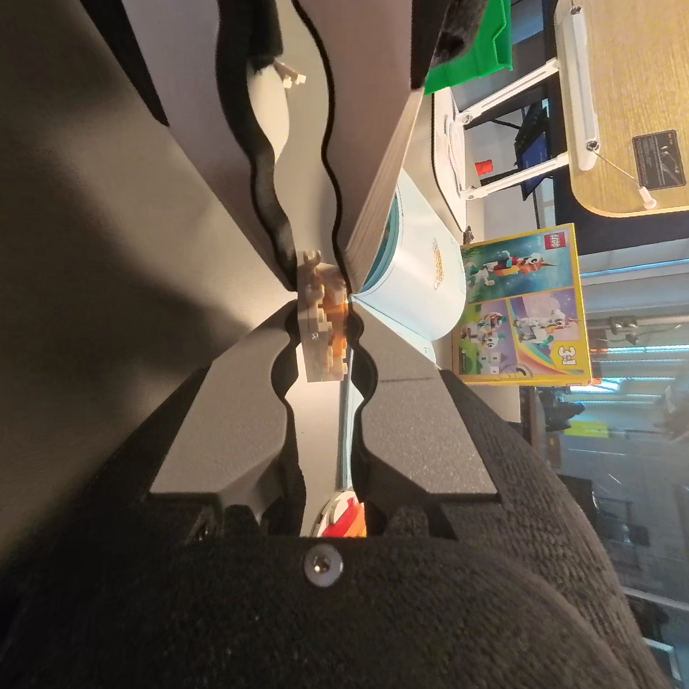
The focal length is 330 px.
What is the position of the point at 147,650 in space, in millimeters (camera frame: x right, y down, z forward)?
(-25, 39, 42)

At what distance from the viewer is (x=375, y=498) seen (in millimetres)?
78

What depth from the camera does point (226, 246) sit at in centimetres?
14.5

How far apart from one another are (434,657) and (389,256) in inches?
7.95

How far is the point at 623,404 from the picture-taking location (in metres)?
5.18

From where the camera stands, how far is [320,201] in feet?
0.69

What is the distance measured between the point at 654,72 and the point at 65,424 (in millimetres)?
643

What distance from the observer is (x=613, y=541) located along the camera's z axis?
4.77 m

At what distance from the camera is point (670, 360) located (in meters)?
5.09

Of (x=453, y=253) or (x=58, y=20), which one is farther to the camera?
(x=453, y=253)

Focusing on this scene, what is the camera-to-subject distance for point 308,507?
183 mm

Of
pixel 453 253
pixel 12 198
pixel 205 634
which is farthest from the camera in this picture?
pixel 453 253

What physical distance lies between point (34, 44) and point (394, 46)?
105 millimetres

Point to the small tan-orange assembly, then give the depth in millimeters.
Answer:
[324, 324], 114 millimeters

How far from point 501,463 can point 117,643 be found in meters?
0.07

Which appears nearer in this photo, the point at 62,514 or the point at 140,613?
the point at 140,613

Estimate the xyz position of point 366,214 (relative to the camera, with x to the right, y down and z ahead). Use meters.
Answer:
(0.006, -0.039, 0.097)

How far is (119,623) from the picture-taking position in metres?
0.04
